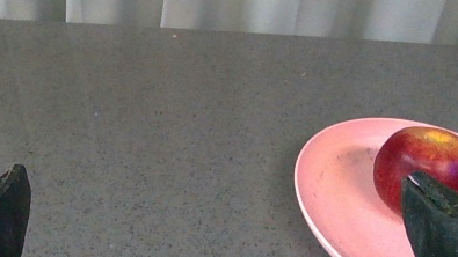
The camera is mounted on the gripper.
Query: to avoid bumping into the plate at (358, 230), should the gripper go left or right?
A. left B. right
Result: A. left
Query: Taking the plate at (358, 230) as reference, does the apple lie to the right or left of it in the picture?
A. left B. right
Result: B. right
Query: If the gripper travels 40 cm the way it's pointing, do its fingertips pass the point level with the apple?
A. Yes B. No
Result: A. Yes
Query: The apple is the goal: which vertical direction on screen gets the plate at (358, 230) there?
A. down B. up
Result: B. up
